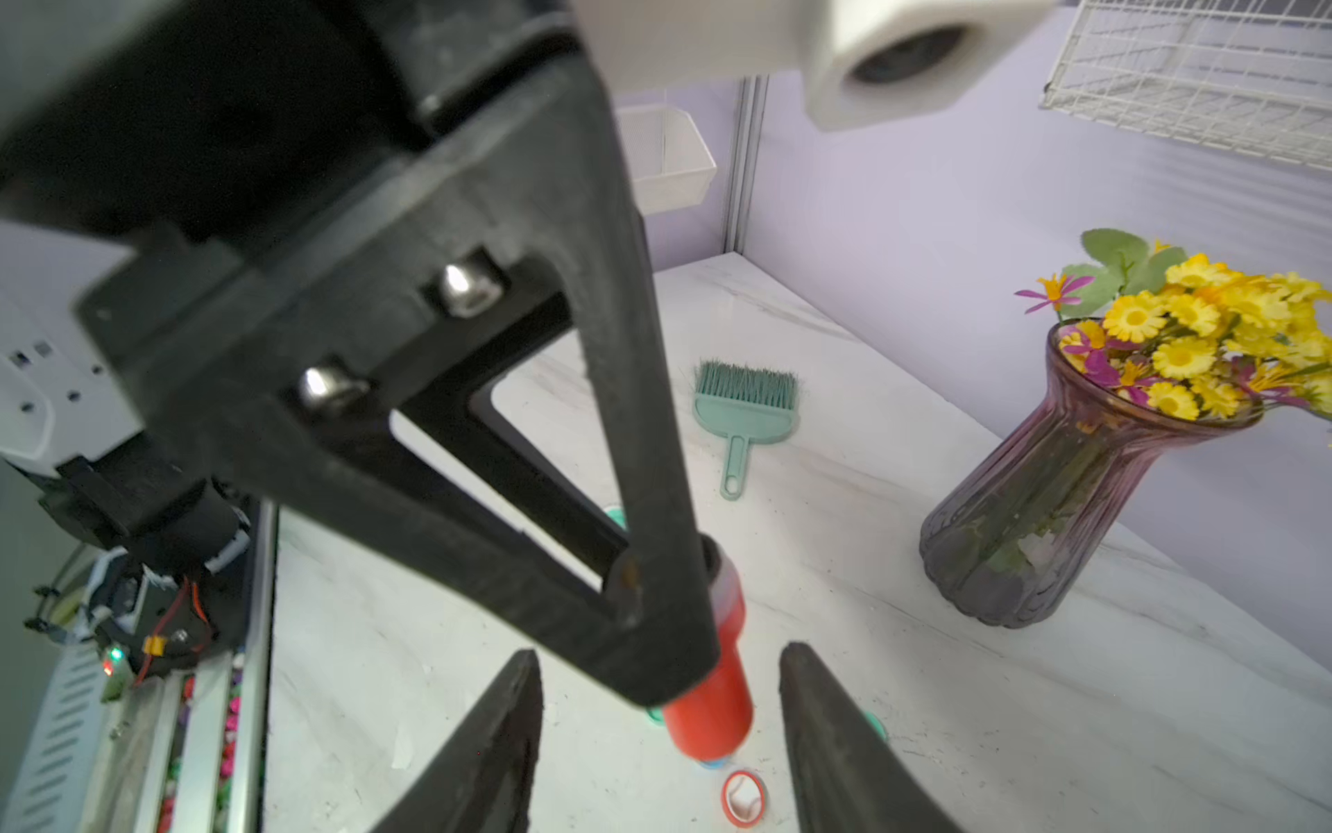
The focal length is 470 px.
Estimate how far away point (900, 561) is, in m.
0.42
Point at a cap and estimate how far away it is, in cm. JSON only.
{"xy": [745, 795], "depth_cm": 29.5}
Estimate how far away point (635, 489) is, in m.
0.07
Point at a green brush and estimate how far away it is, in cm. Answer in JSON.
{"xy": [745, 405], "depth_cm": 54.8}
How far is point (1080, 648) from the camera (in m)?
0.37
